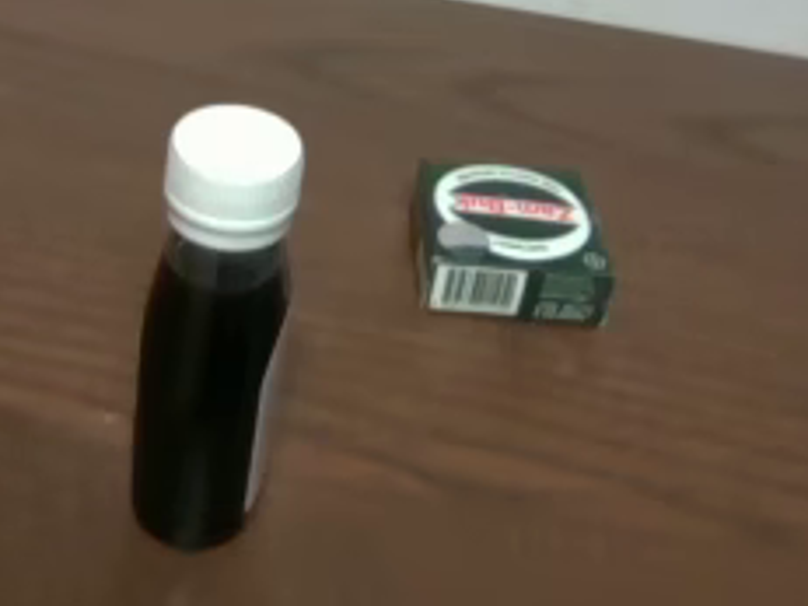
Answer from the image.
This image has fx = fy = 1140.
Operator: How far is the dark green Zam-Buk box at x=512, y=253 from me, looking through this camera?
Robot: Roughly 381 mm.
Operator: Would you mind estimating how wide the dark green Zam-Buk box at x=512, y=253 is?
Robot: That'd be about 64 mm.
